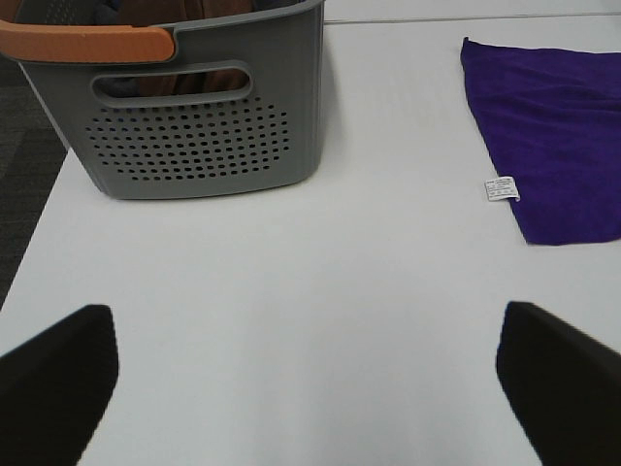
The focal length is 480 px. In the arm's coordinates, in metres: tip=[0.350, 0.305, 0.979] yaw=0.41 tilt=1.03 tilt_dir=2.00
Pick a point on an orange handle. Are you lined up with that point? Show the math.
Orange handle: at (88, 41)
Where the gripper would land if lowered straight down: below the image
Gap right in the image ~ -0.149 m
Gap up in the image ~ 0.246 m
Image right, in the arm's axes = (cos(yaw), sin(yaw)) = (cos(0.41), sin(0.41)) = (0.917, 0.399)
Image up, in the arm's axes = (-sin(yaw), cos(yaw)) = (-0.399, 0.917)
Move = gap right * image right + gap up * image up = -0.149 * (0.917, 0.399) + 0.246 * (-0.399, 0.917) = (-0.235, 0.166) m
Goal = tip + move = (0.350, 0.305) + (-0.235, 0.166) = (0.115, 0.471) m
Length of the move = sqrt((-0.235)**2 + 0.166**2) = 0.288 m
Lined up (within 0.02 m)? 0.288 >= 0.02, so no
